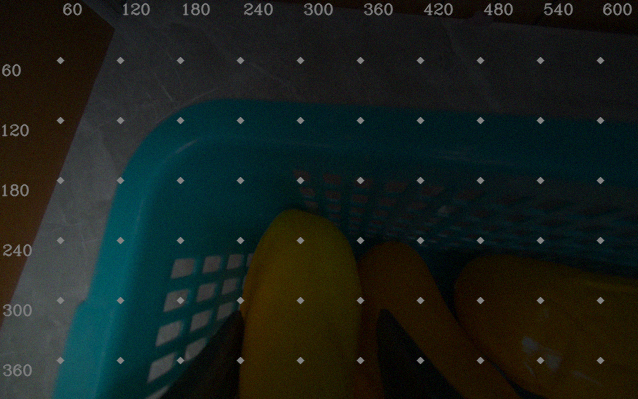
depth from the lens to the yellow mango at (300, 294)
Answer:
about 7.2 cm
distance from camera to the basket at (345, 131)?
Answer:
about 5.9 cm
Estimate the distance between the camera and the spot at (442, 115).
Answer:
about 5.5 cm
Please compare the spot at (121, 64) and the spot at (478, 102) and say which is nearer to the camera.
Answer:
the spot at (478, 102)
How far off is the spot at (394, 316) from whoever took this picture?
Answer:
about 9.6 cm
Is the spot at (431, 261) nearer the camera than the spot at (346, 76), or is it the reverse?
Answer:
the spot at (431, 261)
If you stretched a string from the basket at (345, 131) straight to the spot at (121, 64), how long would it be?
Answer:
about 27.3 cm
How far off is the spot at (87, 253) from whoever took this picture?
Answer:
about 19.3 cm
